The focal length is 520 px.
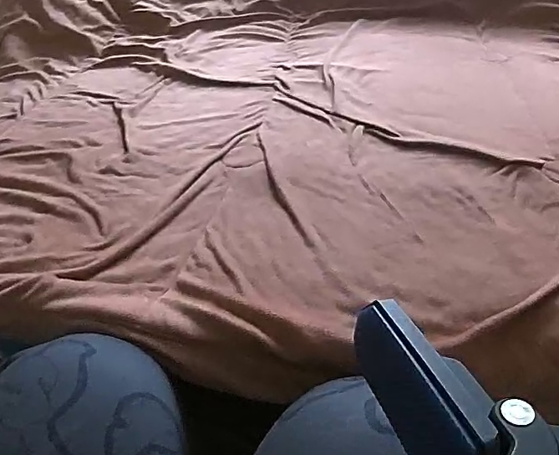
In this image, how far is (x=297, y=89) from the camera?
2.263ft

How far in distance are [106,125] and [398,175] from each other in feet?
1.220

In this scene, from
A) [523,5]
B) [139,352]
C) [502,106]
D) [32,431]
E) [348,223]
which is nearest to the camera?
[32,431]

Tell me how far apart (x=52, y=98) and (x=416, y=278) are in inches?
24.21

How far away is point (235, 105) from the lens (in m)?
0.662

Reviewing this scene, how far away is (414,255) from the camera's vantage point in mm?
415

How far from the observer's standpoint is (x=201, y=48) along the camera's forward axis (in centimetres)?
84.8

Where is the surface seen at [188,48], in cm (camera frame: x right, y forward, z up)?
(-14.9, 85.3, 30.4)

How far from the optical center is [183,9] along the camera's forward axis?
986 mm

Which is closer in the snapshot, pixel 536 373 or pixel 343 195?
pixel 536 373

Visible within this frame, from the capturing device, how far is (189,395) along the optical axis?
14.88 inches

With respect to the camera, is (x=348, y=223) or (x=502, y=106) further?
(x=502, y=106)

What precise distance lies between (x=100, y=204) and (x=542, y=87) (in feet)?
1.960

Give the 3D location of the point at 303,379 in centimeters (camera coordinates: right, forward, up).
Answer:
(2.0, 35.6, -10.4)

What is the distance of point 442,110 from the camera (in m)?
0.611

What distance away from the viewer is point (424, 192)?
484mm

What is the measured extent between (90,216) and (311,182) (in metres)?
0.215

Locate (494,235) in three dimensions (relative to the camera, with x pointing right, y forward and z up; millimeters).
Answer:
(185, 426, -11)

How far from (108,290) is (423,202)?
28.5cm

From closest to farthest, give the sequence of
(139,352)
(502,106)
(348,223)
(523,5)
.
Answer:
(139,352)
(348,223)
(502,106)
(523,5)

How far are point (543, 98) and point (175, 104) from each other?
0.506 meters

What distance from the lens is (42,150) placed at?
1.948 ft

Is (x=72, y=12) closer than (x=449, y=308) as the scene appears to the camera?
No
